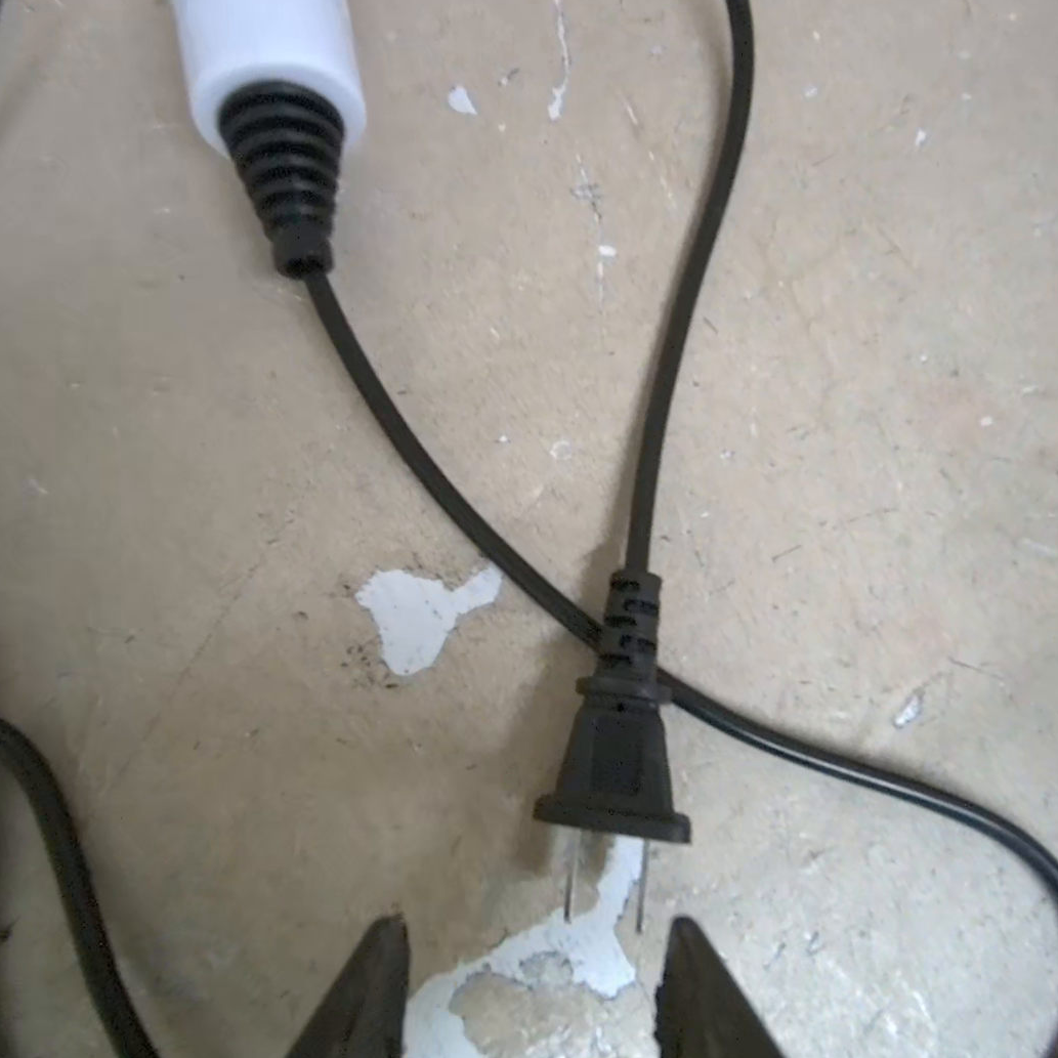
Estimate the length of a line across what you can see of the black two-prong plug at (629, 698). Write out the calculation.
Physical size ≈ 4.5 cm
Endpoints: (610, 833), (647, 572)
Apparent size = √((647 − 610)² + (833 − 572)²) = 264 px
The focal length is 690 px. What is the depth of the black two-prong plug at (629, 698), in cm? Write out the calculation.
Depth = focal length × physical size / apparent size = 690 × 4.5 / 264 = 11.8 cm
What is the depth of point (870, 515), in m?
0.146
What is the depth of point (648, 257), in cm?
15.3
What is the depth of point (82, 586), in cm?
14.0
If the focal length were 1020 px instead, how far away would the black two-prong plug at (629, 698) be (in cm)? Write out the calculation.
Depth = focal length × physical size / apparent size = 1020 × 4.5 / 264 = 17.4 cm
